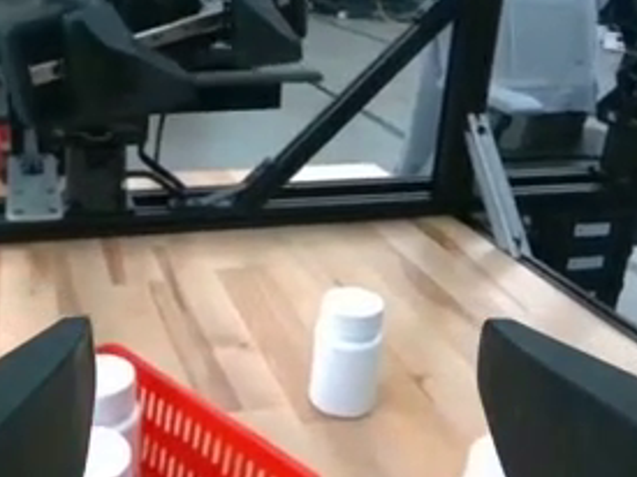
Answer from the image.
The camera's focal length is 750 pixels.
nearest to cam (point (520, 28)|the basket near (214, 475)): The basket near (214, 475)
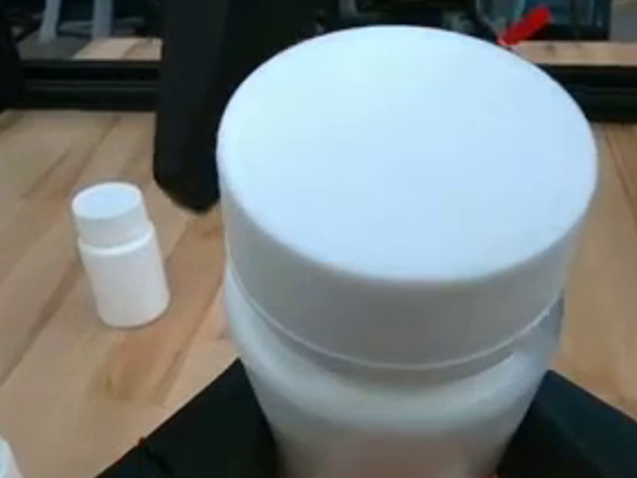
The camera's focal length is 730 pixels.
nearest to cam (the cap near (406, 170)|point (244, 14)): The cap near (406, 170)
